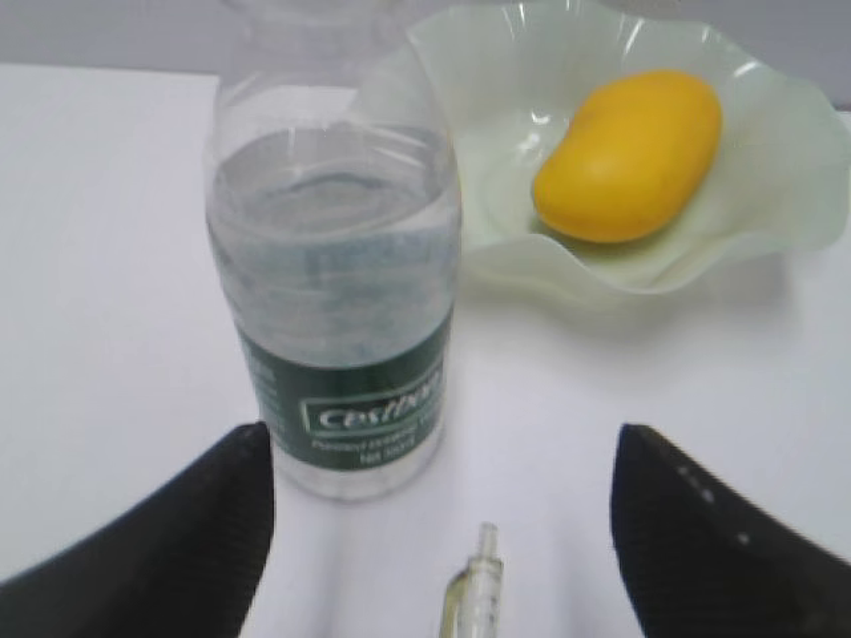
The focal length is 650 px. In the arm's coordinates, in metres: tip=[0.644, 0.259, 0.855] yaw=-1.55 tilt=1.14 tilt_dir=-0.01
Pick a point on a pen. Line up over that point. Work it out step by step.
Pen: at (468, 600)
Spot straight below the gripper: (410, 627)
Offset right in the image ≈ 0.016 m
Offset up in the image ≈ 0.006 m
Image right, in the arm's axes = (cos(yaw), sin(yaw)) = (cos(-1.55), sin(-1.55)) = (0.021, -1.000)
Image up, in the arm's axes = (-sin(yaw), cos(yaw)) = (1.000, 0.021)
Move = offset right × image right + offset up × image up = 0.016 × (0.021, -1.000) + 0.006 × (1.000, 0.021) = (0.006, -0.016) m
Target = tip + move = (0.644, 0.259) + (0.006, -0.016) = (0.650, 0.243) m
Distance to move = √(0.006² + (-0.016)²) = 0.017 m
Already lined up (within 0.02 m)? 0.017 < 0.02, so yes
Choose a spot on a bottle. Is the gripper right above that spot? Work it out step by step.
Bottle: at (331, 293)
Spot straight below the gripper: (410, 627)
Offset right in the image ≈ -0.023 m
Offset up in the image ≈ 0.034 m
Image right, in the arm's axes = (cos(yaw), sin(yaw)) = (cos(-1.55), sin(-1.55)) = (0.021, -1.000)
Image up, in the arm's axes = (-sin(yaw), cos(yaw)) = (1.000, 0.021)
Move = offset right × image right + offset up × image up = -0.023 × (0.021, -1.000) + 0.034 × (1.000, 0.021) = (0.034, 0.024) m
Target = tip + move = (0.644, 0.259) + (0.034, 0.024) = (0.678, 0.283) m
Distance to move = √(0.034² + 0.024²) = 0.042 m
Lined up (within 0.02 m)? 0.042 ≥ 0.02, so no
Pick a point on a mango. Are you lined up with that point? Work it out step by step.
Mango: at (626, 157)
Spot straight below the gripper: (410, 627)
Offset right in the image ≈ 0.080 m
Offset up in the image ≈ 0.163 m
Image right, in the arm's axes = (cos(yaw), sin(yaw)) = (cos(-1.55), sin(-1.55)) = (0.021, -1.000)
Image up, in the arm's axes = (-sin(yaw), cos(yaw)) = (1.000, 0.021)
Move = offset right × image right + offset up × image up = 0.080 × (0.021, -1.000) + 0.163 × (1.000, 0.021) = (0.165, -0.077) m
Target = tip + move = (0.644, 0.259) + (0.165, -0.077) = (0.809, 0.182) m
Distance to move = √(0.165² + (-0.077)²) = 0.182 m
Lined up (within 0.02 m)? 0.182 ≥ 0.02, so no
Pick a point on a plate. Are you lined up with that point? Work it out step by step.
Plate: at (786, 185)
Spot straight below the gripper: (410, 627)
Offset right in the image ≈ 0.151 m
Offset up in the image ≈ 0.165 m
Image right, in the arm's axes = (cos(yaw), sin(yaw)) = (cos(-1.55), sin(-1.55)) = (0.021, -1.000)
Image up, in the arm's axes = (-sin(yaw), cos(yaw)) = (1.000, 0.021)
Move = offset right × image right + offset up × image up = 0.151 × (0.021, -1.000) + 0.165 × (1.000, 0.021) = (0.168, -0.148) m
Target = tip + move = (0.644, 0.259) + (0.168, -0.148) = (0.812, 0.111) m
Distance to move = √(0.168² + (-0.148)²) = 0.224 m
Lined up (within 0.02 m)? 0.224 ≥ 0.02, so no
